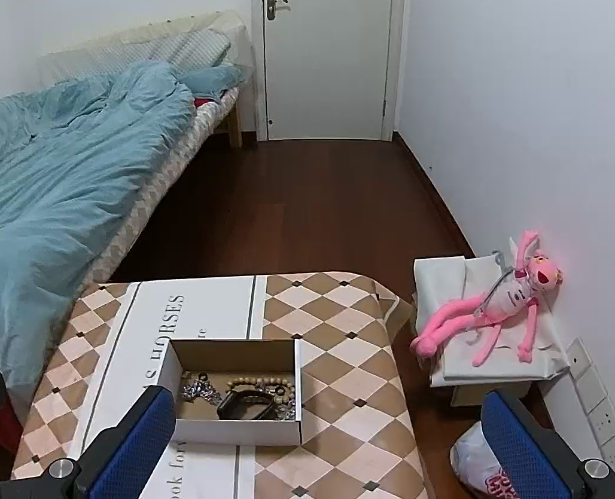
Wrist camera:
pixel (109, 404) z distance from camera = 44.6 cm
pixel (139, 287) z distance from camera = 64.8 cm
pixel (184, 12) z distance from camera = 189.6 cm
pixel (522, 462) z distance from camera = 7.1 cm
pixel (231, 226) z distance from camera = 163.2 cm
